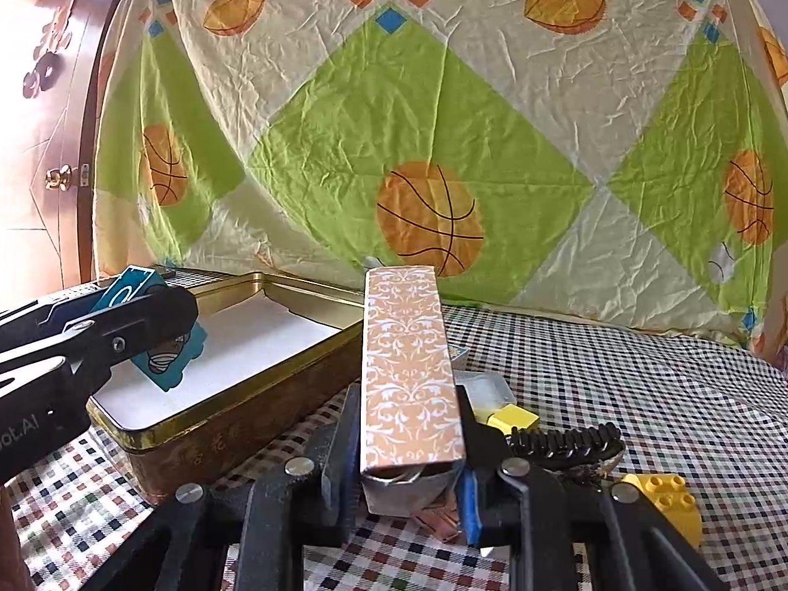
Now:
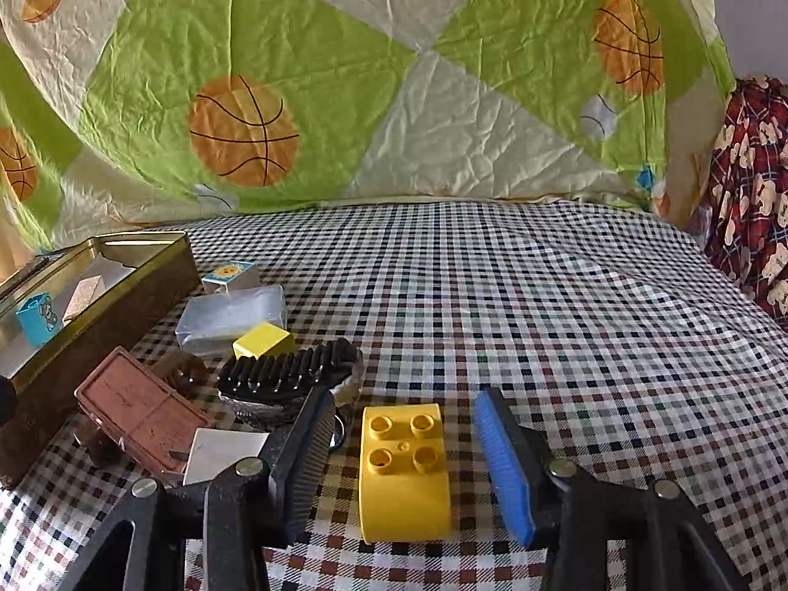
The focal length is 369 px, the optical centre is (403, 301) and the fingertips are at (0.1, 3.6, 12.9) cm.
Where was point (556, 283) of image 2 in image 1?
[693, 404]
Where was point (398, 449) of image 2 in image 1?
[668, 497]
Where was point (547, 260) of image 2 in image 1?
[682, 385]
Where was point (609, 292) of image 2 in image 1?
[729, 414]
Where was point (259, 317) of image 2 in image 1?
[494, 398]
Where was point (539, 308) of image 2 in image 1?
[687, 422]
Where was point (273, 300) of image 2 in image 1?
[501, 386]
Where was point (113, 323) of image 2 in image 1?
[326, 370]
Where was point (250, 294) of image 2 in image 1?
[470, 376]
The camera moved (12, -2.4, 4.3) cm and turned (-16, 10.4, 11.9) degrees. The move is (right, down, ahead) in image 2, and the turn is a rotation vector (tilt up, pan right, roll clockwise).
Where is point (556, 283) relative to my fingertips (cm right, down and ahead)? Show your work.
Same point in image 1: (693, 404)
Lens distortion: too large to triangulate
Depth by eye ≈ 30.4 cm
Right of the camera ≈ 13.4 cm
Down from the camera ≈ -1.5 cm
Offset = (right, down, depth) - fingertips = (13.4, -1.5, 30.4) - (0.1, 3.6, 12.9) = (13.3, -5.1, 17.5) cm
Between the fingers? no
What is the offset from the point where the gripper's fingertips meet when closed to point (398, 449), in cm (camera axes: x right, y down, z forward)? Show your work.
Same point in image 1: (668, 497)
Lens distortion: too large to triangulate
Depth by eye ≈ 12.5 cm
Right of the camera ≈ -0.2 cm
Down from the camera ≈ 5.3 cm
Offset = (right, down, depth) - fingertips = (-0.2, 5.3, 12.5) - (0.1, 3.6, 12.9) = (-0.3, 1.7, -0.4) cm
Between the fingers? maybe
